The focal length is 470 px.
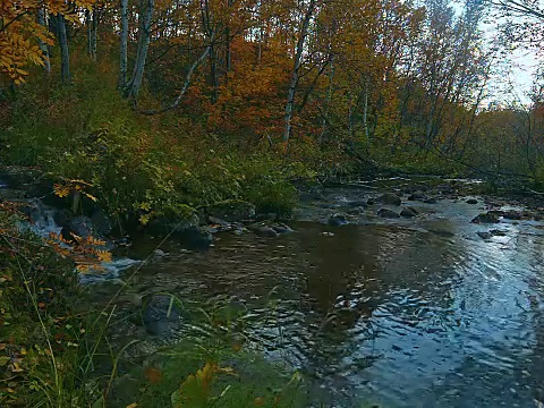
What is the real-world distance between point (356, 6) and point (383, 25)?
10.4 meters

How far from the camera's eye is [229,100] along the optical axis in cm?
1920

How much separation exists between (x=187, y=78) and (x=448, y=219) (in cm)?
895

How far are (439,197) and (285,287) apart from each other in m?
12.5

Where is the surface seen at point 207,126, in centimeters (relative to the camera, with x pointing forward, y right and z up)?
(1822, -248, 300)

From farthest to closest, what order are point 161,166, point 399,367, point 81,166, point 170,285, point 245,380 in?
point 161,166 > point 81,166 > point 170,285 > point 399,367 > point 245,380

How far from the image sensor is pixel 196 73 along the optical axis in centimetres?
2330

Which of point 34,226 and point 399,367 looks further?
point 34,226

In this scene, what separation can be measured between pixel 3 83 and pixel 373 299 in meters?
12.6

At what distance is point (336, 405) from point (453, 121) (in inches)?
1462

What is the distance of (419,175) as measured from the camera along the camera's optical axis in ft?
83.6

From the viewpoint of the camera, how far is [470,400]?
13.2 ft

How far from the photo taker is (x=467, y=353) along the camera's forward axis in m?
4.91

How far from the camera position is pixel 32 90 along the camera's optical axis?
1310cm

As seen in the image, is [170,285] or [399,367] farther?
[170,285]

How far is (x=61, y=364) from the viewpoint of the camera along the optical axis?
2980mm

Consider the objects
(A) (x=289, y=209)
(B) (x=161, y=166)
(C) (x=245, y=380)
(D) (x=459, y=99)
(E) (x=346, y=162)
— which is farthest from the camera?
(D) (x=459, y=99)

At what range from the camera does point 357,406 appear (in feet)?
12.4

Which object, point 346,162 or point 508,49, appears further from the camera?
point 346,162

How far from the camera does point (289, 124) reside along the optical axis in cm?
1897

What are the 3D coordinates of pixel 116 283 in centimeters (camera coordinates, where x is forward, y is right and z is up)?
(613, -205, -105)

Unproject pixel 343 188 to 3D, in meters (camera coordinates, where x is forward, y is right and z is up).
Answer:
(19.30, 2.88, 0.62)

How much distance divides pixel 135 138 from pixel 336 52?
10.9m
